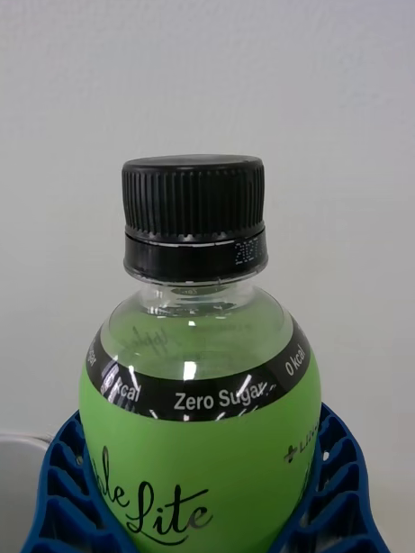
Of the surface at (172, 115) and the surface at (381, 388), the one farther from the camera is the surface at (381, 388).
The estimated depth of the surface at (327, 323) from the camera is 20.5 centimeters.
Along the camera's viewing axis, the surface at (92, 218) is 20.2 centimeters out.
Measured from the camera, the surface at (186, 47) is 16.2 centimeters away.
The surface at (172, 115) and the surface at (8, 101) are 8.8 centimeters apart.
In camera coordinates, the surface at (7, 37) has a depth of 17.1 centimeters.
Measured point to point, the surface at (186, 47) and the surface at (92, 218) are 10.0 centimeters apart.
